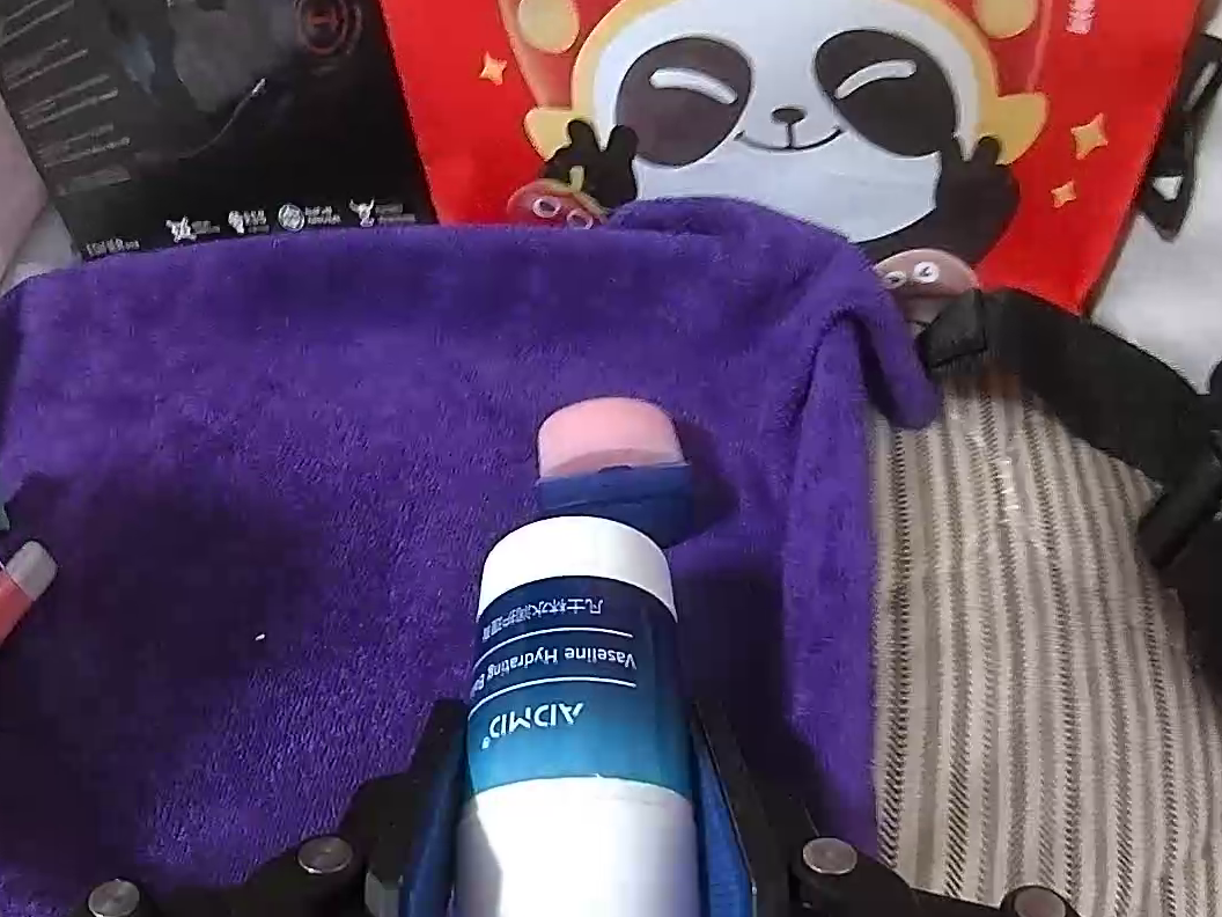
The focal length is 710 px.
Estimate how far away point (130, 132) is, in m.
0.21
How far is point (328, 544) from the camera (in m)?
0.18
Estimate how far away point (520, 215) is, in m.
0.21
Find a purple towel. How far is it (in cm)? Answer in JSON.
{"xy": [270, 455], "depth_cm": 19.5}
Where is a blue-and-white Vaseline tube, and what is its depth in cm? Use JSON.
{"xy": [578, 821], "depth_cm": 8.5}
